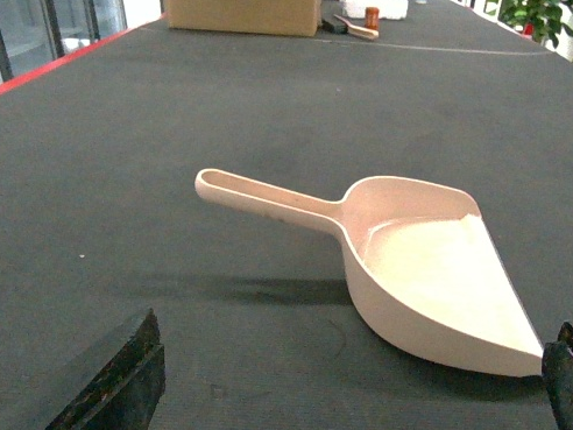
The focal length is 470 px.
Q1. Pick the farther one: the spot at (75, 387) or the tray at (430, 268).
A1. the tray at (430, 268)

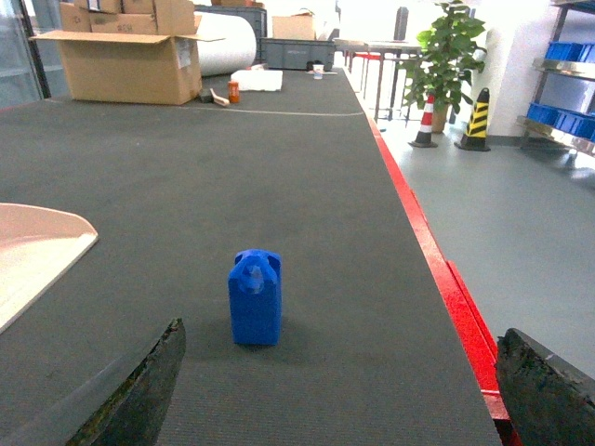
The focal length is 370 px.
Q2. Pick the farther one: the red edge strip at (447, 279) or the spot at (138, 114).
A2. the spot at (138, 114)

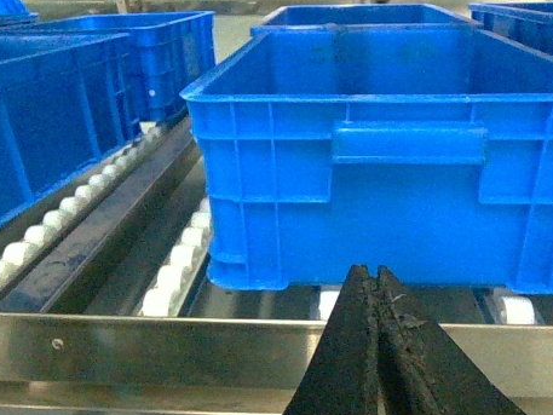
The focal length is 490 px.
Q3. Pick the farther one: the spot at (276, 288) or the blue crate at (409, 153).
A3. the spot at (276, 288)

